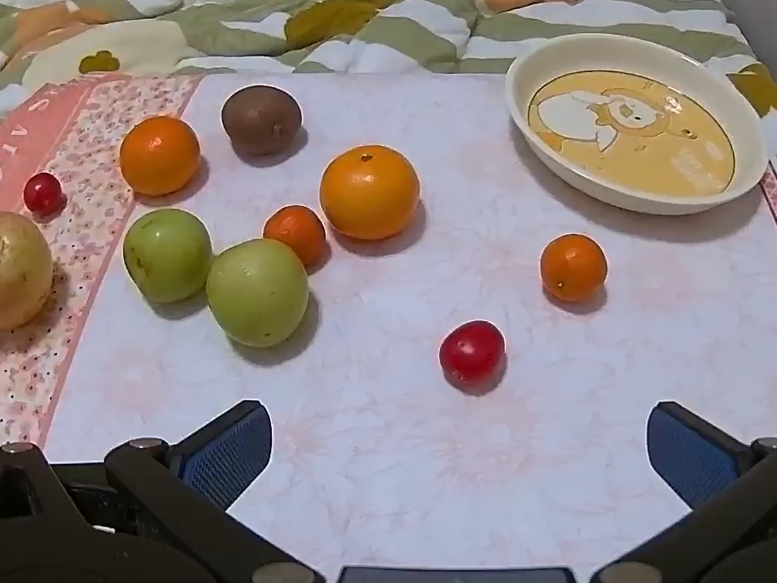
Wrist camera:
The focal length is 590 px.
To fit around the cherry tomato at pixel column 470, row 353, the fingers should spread 3.3cm.
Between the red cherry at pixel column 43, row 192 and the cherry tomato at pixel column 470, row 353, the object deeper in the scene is the red cherry.
